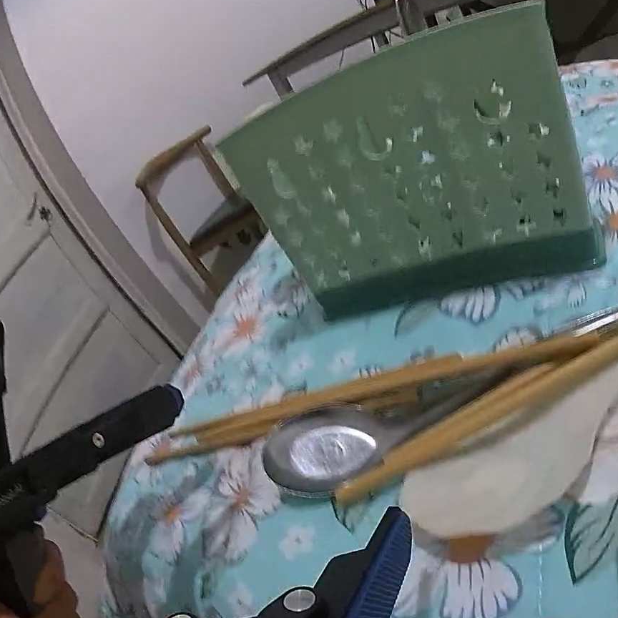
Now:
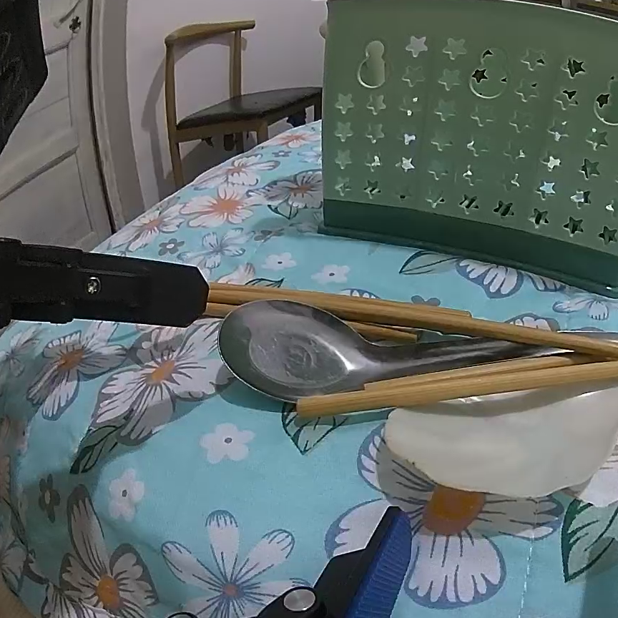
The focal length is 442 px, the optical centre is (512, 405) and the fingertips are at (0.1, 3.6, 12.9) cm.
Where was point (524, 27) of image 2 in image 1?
[374, 80]
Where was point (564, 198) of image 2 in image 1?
[503, 203]
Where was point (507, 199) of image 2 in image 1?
[456, 228]
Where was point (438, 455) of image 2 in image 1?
[450, 502]
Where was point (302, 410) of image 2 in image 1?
[342, 498]
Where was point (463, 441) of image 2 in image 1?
[470, 480]
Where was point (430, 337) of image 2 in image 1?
[430, 391]
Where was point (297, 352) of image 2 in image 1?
[330, 448]
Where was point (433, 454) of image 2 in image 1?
[446, 502]
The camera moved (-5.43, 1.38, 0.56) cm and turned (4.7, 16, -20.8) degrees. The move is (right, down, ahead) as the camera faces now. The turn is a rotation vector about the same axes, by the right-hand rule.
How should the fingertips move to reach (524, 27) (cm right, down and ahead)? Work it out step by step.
In image 1: (374, 80)
Lens distortion: large, but it has little effect on this depth
Without the rotation = (374, 80) rotated by (-4.7, -16, 20.8) degrees = (369, 56)
Shift in x = 369 - 524 = -155 px
Pixels from centre = 369 - 512 = -143 px
Depth = (focal length × move right - pixels from centre × move ahead) / shift = (442 × (-5.43) - (-143) × 0.56) / (-155) = (-2400.06 - (-80.08)) / (-155) = -2319.98 / (-155) = 15.0 cm
Right of the camera ≈ 0.6 cm
Down from the camera ≈ -17.8 cm
Offset = (right, down, depth) - fingertips = (0.6, -17.8, 15.0) - (0.1, 3.6, 12.9) = (0.5, -21.4, 2.1) cm
Between the fingers? no
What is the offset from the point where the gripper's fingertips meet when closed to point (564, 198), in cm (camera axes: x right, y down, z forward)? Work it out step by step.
In image 1: (503, 203)
Lens distortion: large, but it has little effect on this depth
Without the rotation = (503, 203) rotated by (-4.7, -16, 20.8) degrees = (448, 229)
Shift in x = 448 - 564 = -116 px
Pixels from centre = 448 - 512 = -64 px
Depth = (focal length × move right - pixels from centre × move ahead) / shift = (442 × (-5.43) - (-64) × 0.56) / (-116) = (-2400.06 - (-35.84)) / (-116) = -2364.22 / (-116) = 20.4 cm
Right of the camera ≈ 2.6 cm
Down from the camera ≈ -10.5 cm
Offset = (right, down, depth) - fingertips = (2.6, -10.5, 20.4) - (0.1, 3.6, 12.9) = (2.5, -14.1, 7.5) cm
Between the fingers? no
